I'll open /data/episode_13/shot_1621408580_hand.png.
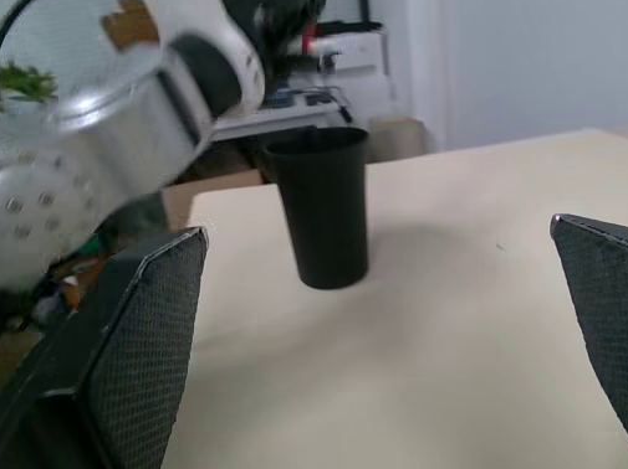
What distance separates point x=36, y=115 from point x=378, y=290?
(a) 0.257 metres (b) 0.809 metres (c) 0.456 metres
a
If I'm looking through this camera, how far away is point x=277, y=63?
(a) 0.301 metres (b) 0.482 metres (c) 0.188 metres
a
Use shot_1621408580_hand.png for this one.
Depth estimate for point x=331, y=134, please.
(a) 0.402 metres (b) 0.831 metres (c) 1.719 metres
a
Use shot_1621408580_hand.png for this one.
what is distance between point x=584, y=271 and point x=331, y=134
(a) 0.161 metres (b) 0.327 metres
b
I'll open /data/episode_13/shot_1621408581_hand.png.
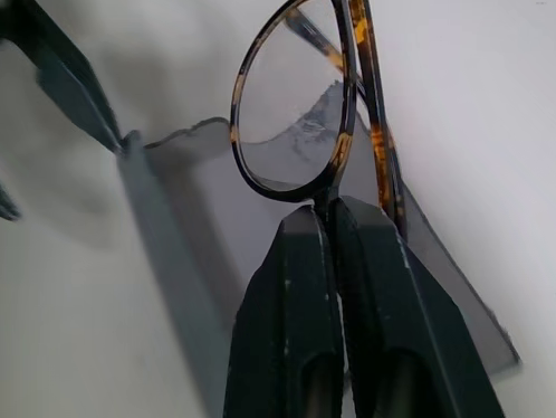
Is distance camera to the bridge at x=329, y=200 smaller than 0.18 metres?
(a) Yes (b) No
a
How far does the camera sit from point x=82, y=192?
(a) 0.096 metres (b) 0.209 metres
b
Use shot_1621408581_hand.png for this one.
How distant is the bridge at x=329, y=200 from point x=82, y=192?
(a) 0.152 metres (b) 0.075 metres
a
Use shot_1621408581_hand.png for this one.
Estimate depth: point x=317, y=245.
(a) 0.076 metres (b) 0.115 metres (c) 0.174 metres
a
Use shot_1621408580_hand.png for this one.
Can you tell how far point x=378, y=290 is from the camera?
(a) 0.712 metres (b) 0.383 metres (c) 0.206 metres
b
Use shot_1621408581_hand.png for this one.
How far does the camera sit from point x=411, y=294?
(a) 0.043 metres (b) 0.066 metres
b
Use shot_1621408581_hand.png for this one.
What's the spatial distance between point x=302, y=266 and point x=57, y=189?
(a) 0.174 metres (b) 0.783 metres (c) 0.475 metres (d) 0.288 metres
a
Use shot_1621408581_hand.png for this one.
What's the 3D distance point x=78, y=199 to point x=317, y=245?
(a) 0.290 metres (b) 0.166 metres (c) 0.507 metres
b
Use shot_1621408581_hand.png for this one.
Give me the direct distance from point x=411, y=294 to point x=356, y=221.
0.019 metres.
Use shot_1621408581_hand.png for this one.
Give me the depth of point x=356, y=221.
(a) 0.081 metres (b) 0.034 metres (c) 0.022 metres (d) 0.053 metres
a
